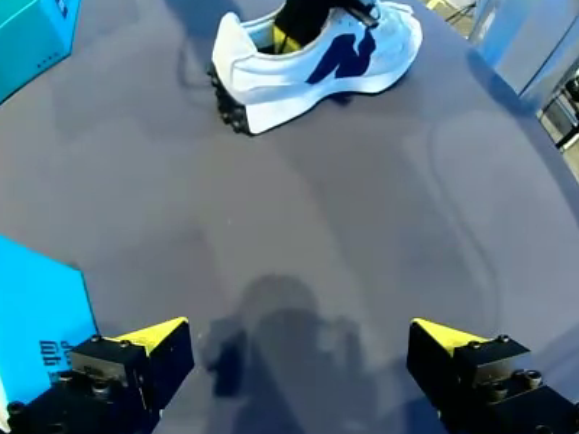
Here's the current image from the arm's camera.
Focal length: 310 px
How far into the scene is the spot at (256, 6), counting from the camera?
A. 733 millimeters
B. 234 millimeters
C. 414 millimeters
Answer: C
Does the spot at (505, 346) or the spot at (510, 324) sit farther from the camera?
A. the spot at (505, 346)
B. the spot at (510, 324)
Answer: B
Checking: how far is the spot at (277, 417) from my camera right now?
A. 325 millimeters
B. 222 millimeters
Answer: B
Where along the depth axis is the spot at (455, 385), counting from the camera?
A. 108 millimeters
B. 69 millimeters
Answer: B
Guess how far the spot at (268, 138) is from the lens.
A. 317 millimeters
B. 157 millimeters
Answer: A
Could you work out the distance between the spot at (256, 6) and the spot at (268, 138)?
A. 281 millimeters
B. 142 millimeters
C. 394 millimeters
D. 200 millimeters
Answer: A
What is the depth value of the spot at (275, 207)?
A. 1160 millimeters
B. 580 millimeters
C. 2323 millimeters
D. 289 millimeters
Answer: D
